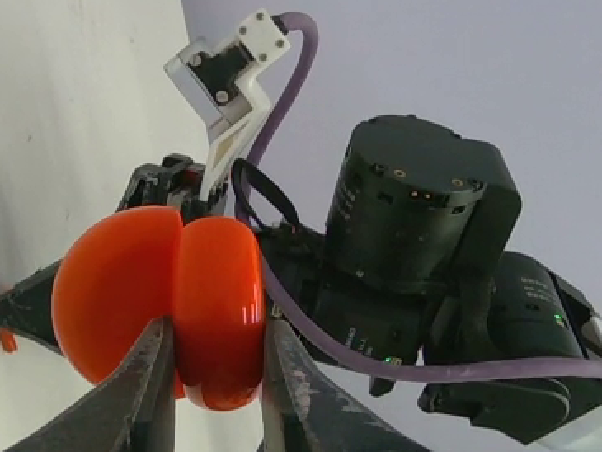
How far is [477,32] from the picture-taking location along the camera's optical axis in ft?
2.530

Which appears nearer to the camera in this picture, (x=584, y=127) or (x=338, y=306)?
(x=338, y=306)

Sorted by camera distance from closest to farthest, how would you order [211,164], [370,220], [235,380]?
1. [235,380]
2. [370,220]
3. [211,164]

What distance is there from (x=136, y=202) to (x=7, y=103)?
14.8 centimetres

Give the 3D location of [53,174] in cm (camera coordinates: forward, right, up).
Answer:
(40.5, -16.1, 3.4)

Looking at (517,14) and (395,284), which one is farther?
(517,14)

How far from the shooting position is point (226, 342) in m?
0.129

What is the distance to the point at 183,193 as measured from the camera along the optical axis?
0.279 meters

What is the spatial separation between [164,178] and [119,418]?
19.9 centimetres

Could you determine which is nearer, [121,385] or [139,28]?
[121,385]

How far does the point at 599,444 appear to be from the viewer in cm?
32.8

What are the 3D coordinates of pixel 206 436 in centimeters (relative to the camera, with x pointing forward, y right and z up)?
(59.8, -9.0, -20.0)

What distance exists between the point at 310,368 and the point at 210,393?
3.1 cm

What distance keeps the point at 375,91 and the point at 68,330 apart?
0.687 m

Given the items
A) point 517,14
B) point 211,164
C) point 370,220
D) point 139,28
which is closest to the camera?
point 370,220

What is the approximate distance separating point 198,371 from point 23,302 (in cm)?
21.1

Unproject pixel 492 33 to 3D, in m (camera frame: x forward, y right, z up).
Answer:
(0.769, 0.216, 0.219)

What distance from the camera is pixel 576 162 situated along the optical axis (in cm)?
77.1

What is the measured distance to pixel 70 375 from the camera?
38.2cm

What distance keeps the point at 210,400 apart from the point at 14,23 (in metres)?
0.343

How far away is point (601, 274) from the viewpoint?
781 millimetres

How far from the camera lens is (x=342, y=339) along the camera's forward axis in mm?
286

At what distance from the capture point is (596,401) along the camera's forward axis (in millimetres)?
305
